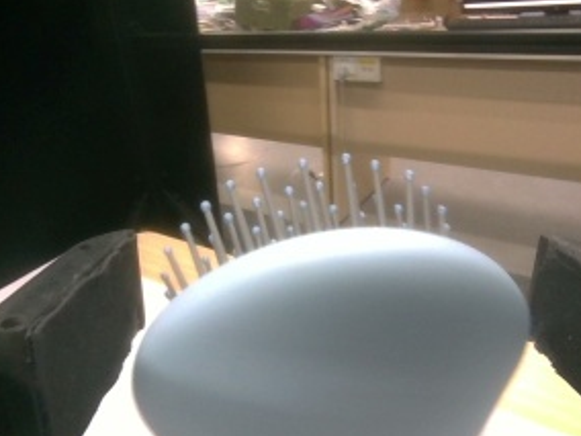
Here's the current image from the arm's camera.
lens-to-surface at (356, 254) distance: 0.07 metres
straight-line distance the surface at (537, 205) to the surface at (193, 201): 1.52 metres
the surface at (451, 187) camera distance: 2.22 metres
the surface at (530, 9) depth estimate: 1.56 metres
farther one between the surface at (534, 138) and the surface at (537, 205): the surface at (537, 205)
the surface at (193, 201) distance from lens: 1.51 metres
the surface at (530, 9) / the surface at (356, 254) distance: 1.87 metres
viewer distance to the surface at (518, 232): 1.81 metres
